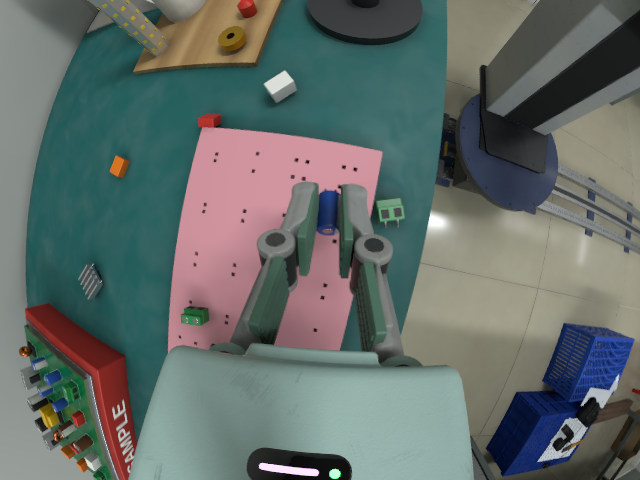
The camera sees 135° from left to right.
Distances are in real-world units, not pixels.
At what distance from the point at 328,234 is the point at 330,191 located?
0.078ft

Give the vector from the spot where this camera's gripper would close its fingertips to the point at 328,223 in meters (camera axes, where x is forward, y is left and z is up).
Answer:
(0.005, 0.000, -0.002)

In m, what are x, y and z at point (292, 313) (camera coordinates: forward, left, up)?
(0.212, 0.022, -0.059)

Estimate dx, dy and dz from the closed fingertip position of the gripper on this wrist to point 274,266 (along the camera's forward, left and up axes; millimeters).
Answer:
(-41, 20, -20)

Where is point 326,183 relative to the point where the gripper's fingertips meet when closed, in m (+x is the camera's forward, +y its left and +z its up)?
(0.072, -0.001, 0.033)

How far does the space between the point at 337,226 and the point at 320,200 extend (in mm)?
18

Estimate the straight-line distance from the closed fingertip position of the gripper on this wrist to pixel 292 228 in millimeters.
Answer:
30

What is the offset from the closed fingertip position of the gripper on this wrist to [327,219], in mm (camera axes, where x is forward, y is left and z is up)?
(6, 0, 0)

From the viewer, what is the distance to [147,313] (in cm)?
24.0

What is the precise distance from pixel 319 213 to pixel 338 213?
1.0 centimetres

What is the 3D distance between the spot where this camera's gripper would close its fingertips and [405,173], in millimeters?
111

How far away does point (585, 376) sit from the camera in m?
0.68

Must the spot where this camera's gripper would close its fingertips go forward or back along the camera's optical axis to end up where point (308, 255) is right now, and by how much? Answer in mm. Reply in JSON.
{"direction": "back", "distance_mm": 18}

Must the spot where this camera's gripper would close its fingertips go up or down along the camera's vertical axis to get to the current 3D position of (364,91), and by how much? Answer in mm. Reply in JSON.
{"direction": "up", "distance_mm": 120}

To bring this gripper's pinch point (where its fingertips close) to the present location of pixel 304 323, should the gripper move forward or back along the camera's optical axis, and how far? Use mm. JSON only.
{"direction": "forward", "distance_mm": 76}

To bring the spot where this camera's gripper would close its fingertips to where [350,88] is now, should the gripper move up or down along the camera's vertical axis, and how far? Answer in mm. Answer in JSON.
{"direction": "up", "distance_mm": 124}

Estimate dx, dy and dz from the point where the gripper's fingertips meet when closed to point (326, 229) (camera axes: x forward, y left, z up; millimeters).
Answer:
(8, 1, -5)

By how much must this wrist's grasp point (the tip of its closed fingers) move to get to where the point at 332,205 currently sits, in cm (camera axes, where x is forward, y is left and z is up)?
(0.9, -0.3, 0.8)

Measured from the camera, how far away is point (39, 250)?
10.39 inches

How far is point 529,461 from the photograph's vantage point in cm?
71.1
